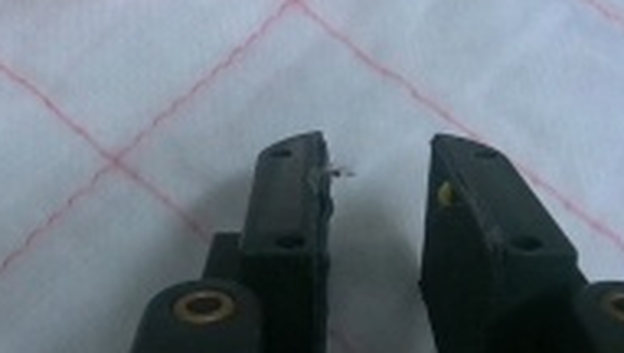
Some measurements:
What depth would a depth sensor at the camera report for the spot at (240, 73), in metres?
0.13 metres.
Please tell me the depth of the spot at (213, 295) as seen from the camera. I need it in metres.
0.07 metres.
How far away does the spot at (563, 11) sit from the point where this was shot, in metres?
0.15 metres.
